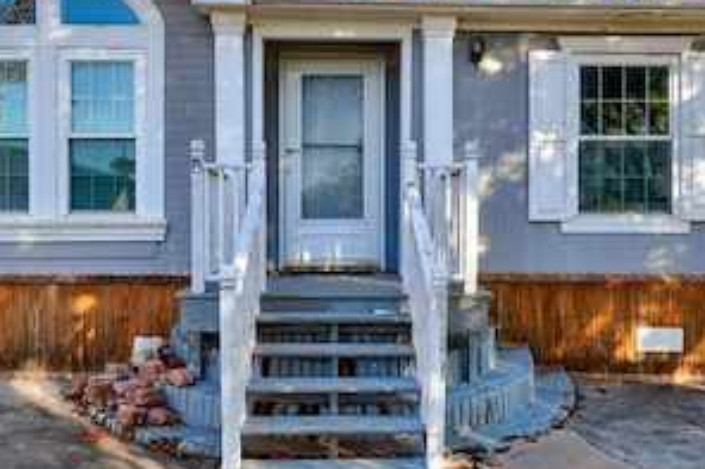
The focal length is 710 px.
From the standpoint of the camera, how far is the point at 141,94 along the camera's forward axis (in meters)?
6.07

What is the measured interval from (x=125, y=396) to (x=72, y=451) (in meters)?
0.62

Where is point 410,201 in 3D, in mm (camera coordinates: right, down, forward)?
(391, -235, 4797)

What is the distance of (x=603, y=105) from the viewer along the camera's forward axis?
258 inches

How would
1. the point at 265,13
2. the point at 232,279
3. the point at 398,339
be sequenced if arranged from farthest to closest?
the point at 265,13 > the point at 398,339 > the point at 232,279

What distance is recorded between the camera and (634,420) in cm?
528

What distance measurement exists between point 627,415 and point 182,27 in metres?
4.74

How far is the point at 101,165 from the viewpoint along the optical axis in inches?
243

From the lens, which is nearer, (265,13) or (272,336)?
(272,336)

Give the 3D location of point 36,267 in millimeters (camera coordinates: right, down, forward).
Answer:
(-2756, 277, 6208)

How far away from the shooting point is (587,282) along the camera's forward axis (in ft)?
21.0

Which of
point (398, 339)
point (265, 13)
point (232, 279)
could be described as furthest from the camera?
point (265, 13)

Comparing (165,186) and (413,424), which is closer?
(413,424)

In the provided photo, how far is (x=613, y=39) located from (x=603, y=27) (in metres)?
0.15

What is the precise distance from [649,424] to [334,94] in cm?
380

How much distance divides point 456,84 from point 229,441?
12.7ft

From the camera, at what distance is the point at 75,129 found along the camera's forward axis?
613 cm

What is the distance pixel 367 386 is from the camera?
4.33 metres

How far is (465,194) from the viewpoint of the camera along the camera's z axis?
5.28 meters

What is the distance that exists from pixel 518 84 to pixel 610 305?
214cm

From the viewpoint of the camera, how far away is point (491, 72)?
21.1 feet

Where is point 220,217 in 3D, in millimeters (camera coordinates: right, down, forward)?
(-959, -132, 5148)

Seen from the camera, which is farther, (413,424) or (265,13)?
(265,13)
